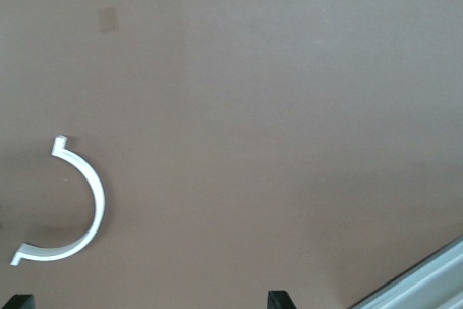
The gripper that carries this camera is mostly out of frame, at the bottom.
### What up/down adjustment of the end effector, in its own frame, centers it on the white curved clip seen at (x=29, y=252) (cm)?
11.2 centimetres down

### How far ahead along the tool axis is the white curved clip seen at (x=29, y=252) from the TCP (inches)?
~15.0 inches

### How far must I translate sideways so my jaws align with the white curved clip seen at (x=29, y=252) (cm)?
20.0 centimetres left

